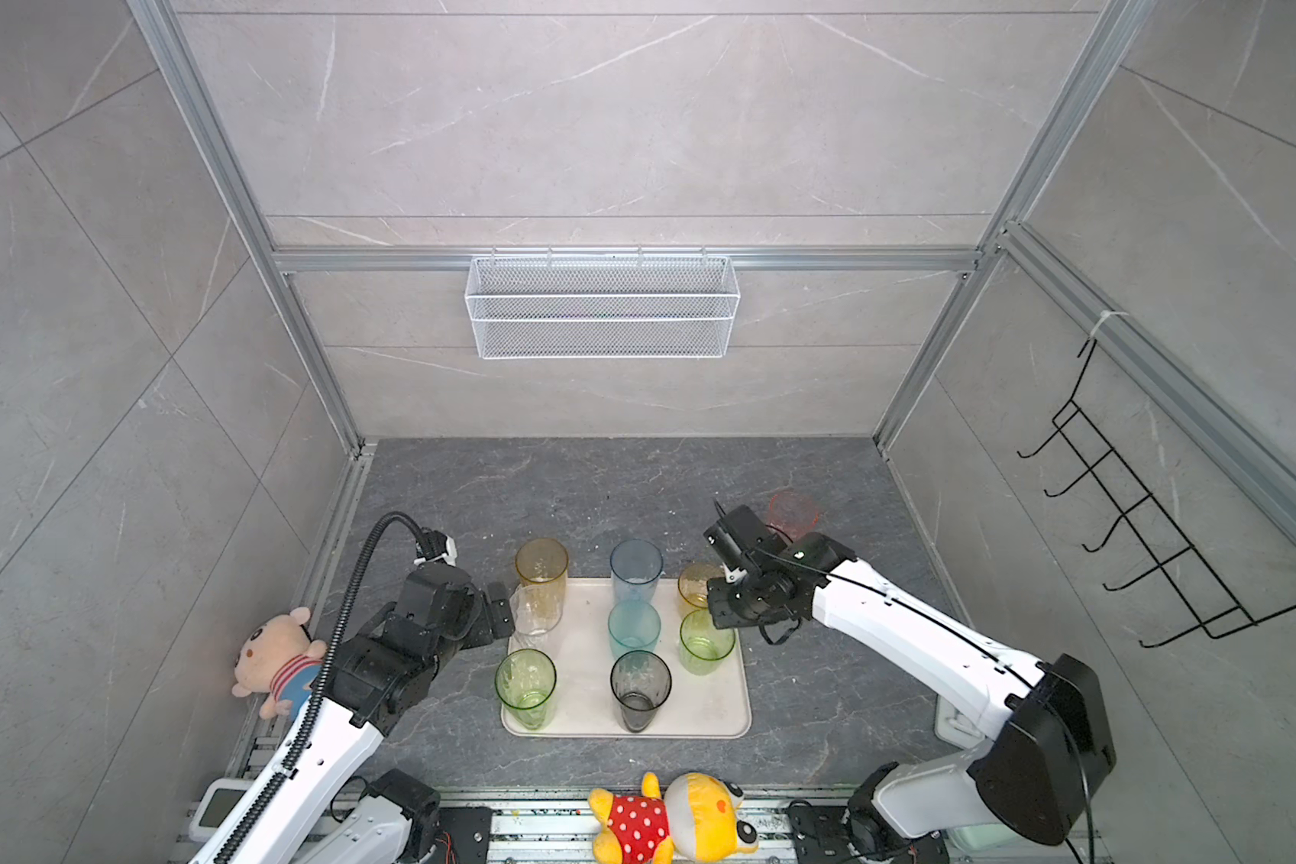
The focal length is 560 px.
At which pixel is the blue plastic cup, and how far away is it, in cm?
(638, 561), 90.3 cm
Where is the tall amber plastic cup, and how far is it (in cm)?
(541, 584), 86.0 cm
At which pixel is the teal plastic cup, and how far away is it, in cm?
(632, 624), 91.7 cm
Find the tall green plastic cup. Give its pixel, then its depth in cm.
(525, 688), 85.1 cm
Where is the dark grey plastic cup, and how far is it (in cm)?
(641, 682), 71.9 cm
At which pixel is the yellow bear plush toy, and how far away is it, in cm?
(699, 817), 69.8 cm
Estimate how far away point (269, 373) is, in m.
0.978
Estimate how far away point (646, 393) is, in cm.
118.1
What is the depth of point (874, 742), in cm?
83.4
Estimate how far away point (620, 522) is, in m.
1.098
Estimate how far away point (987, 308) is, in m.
0.985
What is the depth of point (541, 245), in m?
0.931
